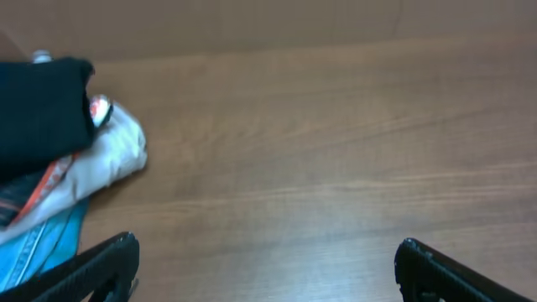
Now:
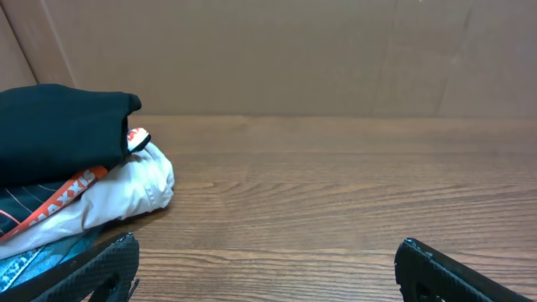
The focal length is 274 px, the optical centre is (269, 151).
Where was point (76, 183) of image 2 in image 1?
[58, 167]
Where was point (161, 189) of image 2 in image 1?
[135, 155]
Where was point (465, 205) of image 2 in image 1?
[399, 136]
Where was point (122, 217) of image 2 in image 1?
[107, 185]
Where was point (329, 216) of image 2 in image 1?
[286, 159]
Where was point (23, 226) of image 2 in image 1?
[25, 211]
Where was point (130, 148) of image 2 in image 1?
[96, 124]
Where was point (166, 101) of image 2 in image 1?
[118, 46]
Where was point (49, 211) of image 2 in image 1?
[43, 195]
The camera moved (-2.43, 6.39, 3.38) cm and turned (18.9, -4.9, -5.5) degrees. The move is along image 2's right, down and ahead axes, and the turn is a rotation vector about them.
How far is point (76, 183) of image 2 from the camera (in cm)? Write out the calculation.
Same point in image 1: (58, 167)
Lens distortion: small
Without the rotation = (58, 167) rotated by (-18.9, 4.9, 5.5) degrees = (77, 239)
Shift in y = 239 - 183 = 56 px
Pixels from centre = 239 - 151 = 88 px
Depth = (focal length × move down - pixels from centre × move ahead) / shift = (274 × 6.39 - 88 × 3.38) / 56 = (1750.86 - 297.44) / 56 = 1453.42 / 56 = 26.0 cm
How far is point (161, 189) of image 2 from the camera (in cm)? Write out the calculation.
Same point in image 1: (135, 155)
Lens distortion: small
Without the rotation = (135, 155) rotated by (-18.9, 4.9, 5.5) degrees = (153, 235)
Shift in y = 235 - 189 = 46 px
Pixels from centre = 235 - 151 = 84 px
Depth = (focal length × move down - pixels from centre × move ahead) / shift = (274 × 6.39 - 84 × 3.38) / 46 = (1750.86 - 283.92) / 46 = 1466.94 / 46 = 31.9 cm
